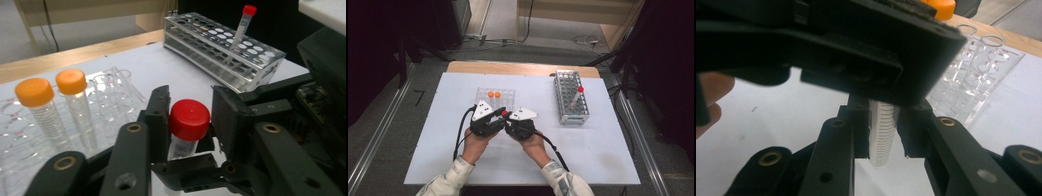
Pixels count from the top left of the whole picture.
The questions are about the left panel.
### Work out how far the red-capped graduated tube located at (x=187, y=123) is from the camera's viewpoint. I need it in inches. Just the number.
3.5

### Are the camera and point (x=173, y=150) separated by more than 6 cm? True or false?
True

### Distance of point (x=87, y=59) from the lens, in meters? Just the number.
0.405

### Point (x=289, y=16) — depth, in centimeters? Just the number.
88.7

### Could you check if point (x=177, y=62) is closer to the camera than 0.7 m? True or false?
True

